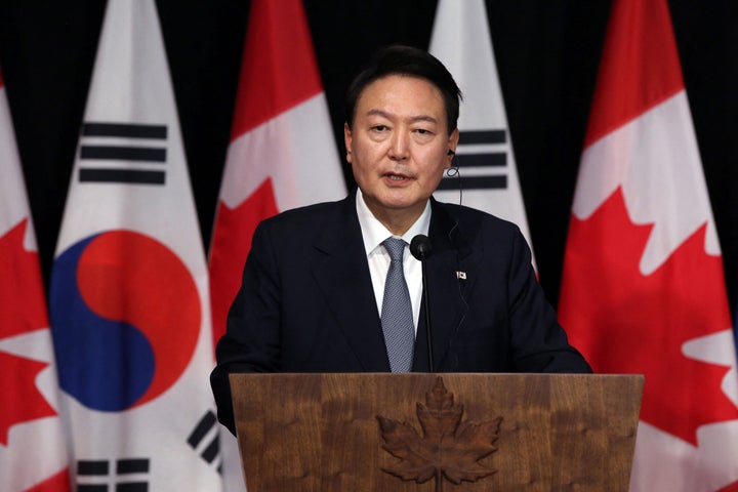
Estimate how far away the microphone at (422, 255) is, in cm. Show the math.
Edge pixels: (423, 234), (427, 371)
Real span parallel to the image plane ≈ 19.6 cm
Apparent span = √((427 − 423)² + (371 − 234)²) = 137 px
Focal length ≈ 6740 px
Depth = focal length × real span ÷ apparent span = 6740 × 19.6 ÷ 137 = 964.3 cm
